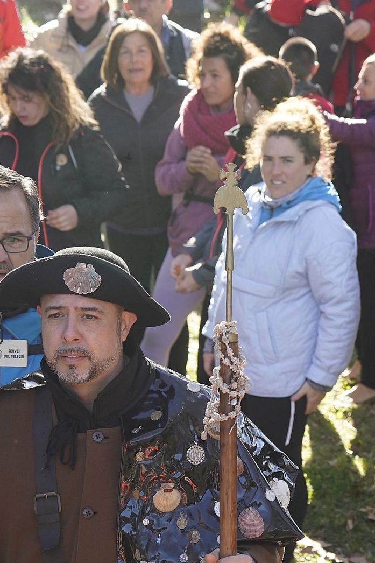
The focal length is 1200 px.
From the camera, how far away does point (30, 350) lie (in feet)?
12.6

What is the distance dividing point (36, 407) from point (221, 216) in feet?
10.9

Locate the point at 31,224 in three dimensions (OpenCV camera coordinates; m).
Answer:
(-0.52, -0.19, 4.04)

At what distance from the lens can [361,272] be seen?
7.64 m

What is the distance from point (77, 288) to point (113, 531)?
2.10 feet

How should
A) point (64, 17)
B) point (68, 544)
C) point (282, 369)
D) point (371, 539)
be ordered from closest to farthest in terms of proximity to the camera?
point (68, 544)
point (282, 369)
point (371, 539)
point (64, 17)

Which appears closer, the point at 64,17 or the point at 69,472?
the point at 69,472

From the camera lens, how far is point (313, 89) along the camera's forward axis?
7.26 metres

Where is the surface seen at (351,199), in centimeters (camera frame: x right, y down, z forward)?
(100, -50, 737)

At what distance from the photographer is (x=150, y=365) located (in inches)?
130

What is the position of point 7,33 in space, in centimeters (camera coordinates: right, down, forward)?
(-136, -186, 925)

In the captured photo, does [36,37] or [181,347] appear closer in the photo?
[181,347]

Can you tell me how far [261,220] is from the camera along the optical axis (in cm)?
551

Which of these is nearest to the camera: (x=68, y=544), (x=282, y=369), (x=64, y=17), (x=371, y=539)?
(x=68, y=544)

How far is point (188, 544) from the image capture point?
10.1 feet

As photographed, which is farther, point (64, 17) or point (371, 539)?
point (64, 17)

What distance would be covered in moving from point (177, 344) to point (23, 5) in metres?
9.40

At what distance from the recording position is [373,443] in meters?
7.50

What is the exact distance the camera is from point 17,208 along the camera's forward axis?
4.01 meters

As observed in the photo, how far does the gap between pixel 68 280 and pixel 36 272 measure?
0.10 meters

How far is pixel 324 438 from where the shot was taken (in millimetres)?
7518

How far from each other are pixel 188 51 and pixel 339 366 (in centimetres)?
382

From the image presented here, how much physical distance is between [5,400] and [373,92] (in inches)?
180
